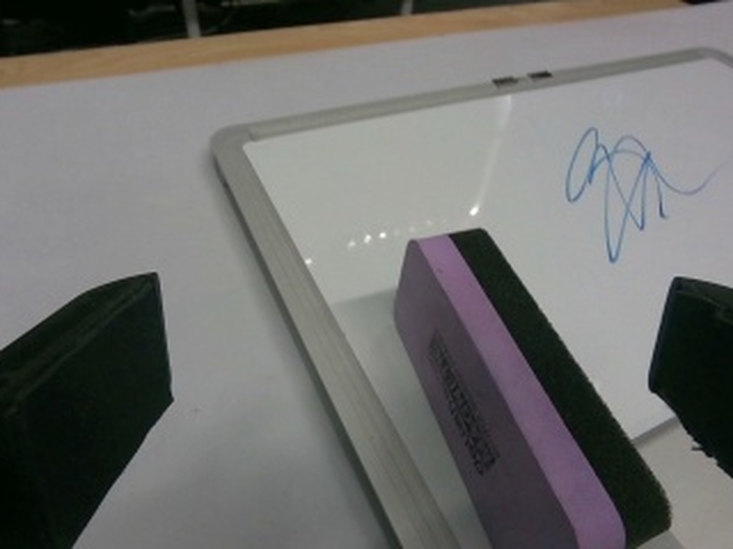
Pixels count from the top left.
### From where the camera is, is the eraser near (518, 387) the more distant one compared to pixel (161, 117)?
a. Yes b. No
b. No

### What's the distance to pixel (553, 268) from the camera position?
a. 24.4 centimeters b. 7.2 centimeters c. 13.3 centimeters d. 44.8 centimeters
a. 24.4 centimeters

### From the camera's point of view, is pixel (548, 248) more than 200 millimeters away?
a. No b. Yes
b. Yes

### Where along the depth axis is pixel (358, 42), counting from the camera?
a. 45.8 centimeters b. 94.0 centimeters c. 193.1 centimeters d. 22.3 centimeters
a. 45.8 centimeters

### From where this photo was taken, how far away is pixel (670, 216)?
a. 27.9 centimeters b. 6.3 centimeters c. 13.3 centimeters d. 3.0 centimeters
a. 27.9 centimeters

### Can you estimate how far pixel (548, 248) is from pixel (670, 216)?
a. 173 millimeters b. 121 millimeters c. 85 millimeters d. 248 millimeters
c. 85 millimeters

